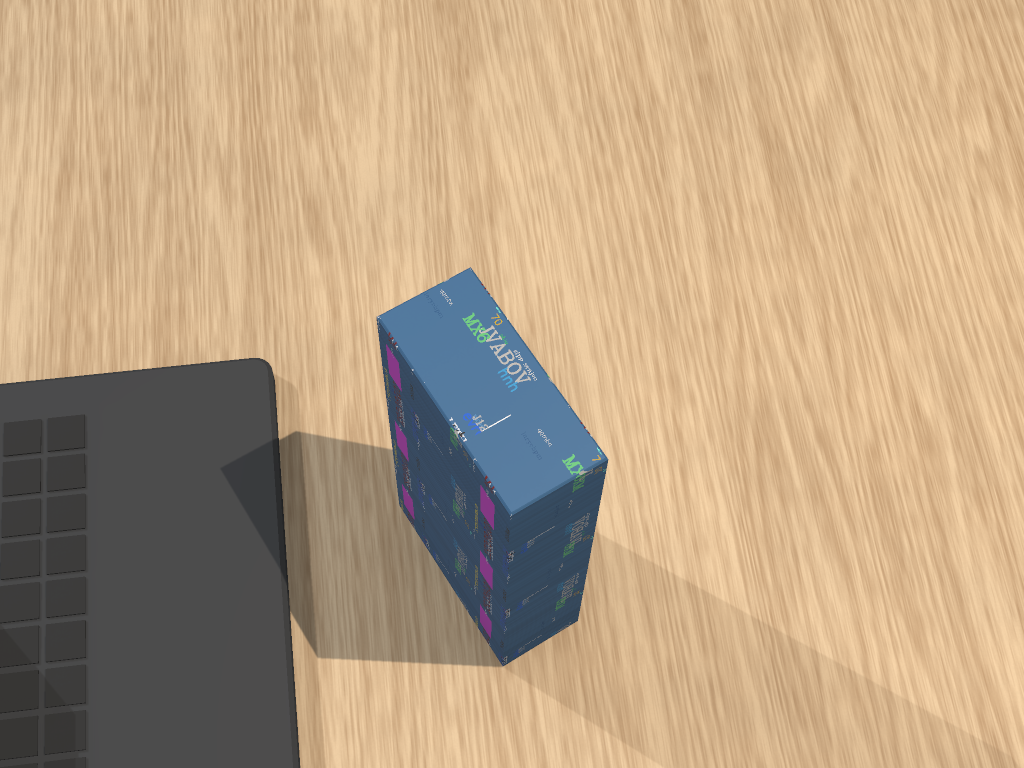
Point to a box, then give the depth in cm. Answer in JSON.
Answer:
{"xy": [490, 463], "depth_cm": 49.2}

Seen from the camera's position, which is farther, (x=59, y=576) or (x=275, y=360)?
(x=275, y=360)

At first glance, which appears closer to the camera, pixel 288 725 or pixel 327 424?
pixel 288 725

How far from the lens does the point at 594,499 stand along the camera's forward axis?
20.52 inches

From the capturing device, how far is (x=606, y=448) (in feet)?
2.243

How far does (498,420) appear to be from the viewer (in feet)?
1.638

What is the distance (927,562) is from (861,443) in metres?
0.061

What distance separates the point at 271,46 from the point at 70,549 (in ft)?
0.943

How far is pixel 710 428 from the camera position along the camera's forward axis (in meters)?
0.689

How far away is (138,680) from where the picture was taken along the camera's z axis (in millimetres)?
620

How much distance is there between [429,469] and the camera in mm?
567

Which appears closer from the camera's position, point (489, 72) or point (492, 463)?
point (492, 463)

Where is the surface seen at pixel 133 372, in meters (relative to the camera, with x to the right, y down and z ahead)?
(-0.170, -0.005, 0.683)

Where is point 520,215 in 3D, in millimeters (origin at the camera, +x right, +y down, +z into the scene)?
(4, -82, 739)

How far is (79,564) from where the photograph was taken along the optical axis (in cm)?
64.1

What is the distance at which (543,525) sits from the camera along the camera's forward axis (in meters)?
0.512

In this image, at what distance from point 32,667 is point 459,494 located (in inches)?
8.25

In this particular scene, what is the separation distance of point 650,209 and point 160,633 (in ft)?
1.004
